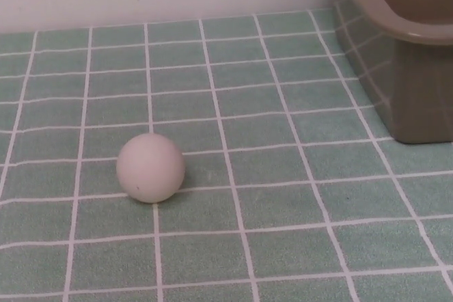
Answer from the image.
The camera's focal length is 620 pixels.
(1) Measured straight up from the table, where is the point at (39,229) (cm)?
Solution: 0.0 centimeters
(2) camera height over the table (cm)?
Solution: 23.3 centimeters
